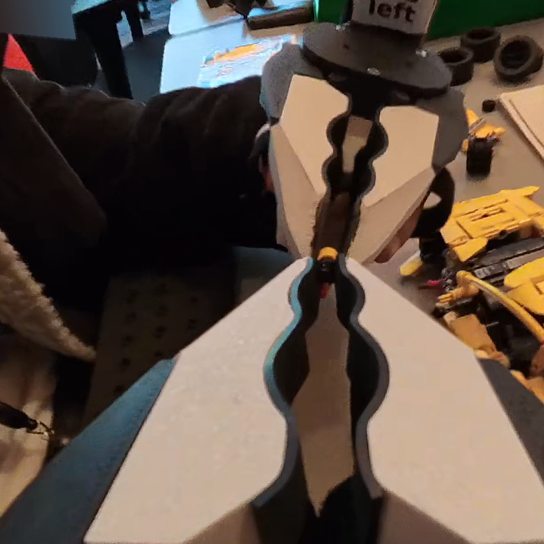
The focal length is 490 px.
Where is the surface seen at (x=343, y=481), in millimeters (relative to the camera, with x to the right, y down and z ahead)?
(40, 117, 259)

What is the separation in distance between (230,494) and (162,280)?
1.079ft

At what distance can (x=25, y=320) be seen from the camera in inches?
12.79

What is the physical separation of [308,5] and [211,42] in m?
0.151

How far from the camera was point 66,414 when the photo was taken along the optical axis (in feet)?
1.192

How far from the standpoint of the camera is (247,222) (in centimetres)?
37.1

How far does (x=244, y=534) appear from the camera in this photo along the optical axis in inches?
2.58

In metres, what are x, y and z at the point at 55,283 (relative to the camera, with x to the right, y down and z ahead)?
(-0.155, 0.012, 0.383)

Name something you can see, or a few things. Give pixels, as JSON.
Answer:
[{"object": "thin dark pin", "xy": [324, 267]}]

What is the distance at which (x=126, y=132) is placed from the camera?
0.383 metres

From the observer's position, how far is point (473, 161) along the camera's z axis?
0.408 metres

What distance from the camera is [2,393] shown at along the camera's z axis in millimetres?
343

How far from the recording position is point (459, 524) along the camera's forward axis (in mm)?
60
